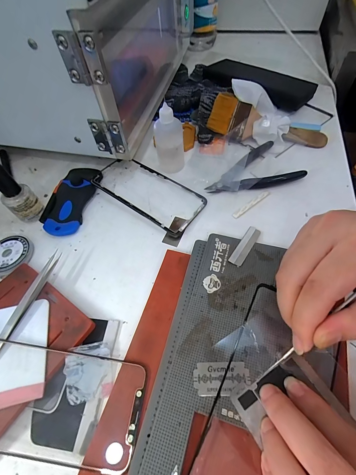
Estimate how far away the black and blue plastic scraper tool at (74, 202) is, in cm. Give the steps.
Edges: (87, 168), (53, 236)
Real size across the view: about 9.4 cm
Size in the image = sqrt((87 - 53)^2 + (236 - 168)^2) = 76 px
Focal length: about 240 px
Depth = focal length * real size / size in the image = 240 * 9.4 / 76 = 29.7 cm
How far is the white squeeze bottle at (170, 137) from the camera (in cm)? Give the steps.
Edges: (164, 101), (168, 173)
Real size across the view: about 8.9 cm
Size in the image = sqrt((168 - 164)^2 + (173 - 101)^2) = 72 px
Depth = focal length * real size / size in the image = 240 * 8.9 / 72 = 29.7 cm
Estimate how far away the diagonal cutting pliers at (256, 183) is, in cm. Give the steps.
Edges: (218, 192), (304, 170)
Real size across the view: about 11.2 cm
Size in the image = sqrt((304 - 218)^2 + (192 - 170)^2) = 89 px
Depth = focal length * real size / size in the image = 240 * 11.2 / 89 = 30.2 cm
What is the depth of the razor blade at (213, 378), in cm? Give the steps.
Edges: (192, 379), (250, 378)
Real size across the view: about 4.4 cm
Size in the image = sqrt((250 - 192)^2 + (379 - 378)^2) = 58 px
Depth = focal length * real size / size in the image = 240 * 4.4 / 58 = 18.2 cm
